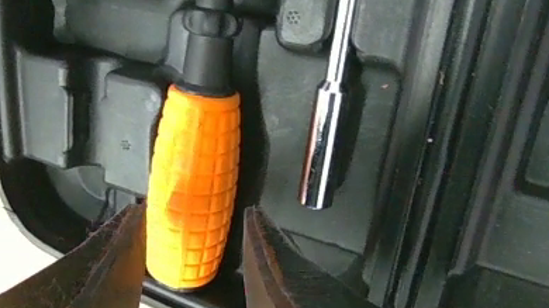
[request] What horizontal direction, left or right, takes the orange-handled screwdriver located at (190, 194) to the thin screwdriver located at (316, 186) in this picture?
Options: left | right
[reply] right
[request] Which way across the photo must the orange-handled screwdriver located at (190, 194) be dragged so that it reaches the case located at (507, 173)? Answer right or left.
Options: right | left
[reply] right
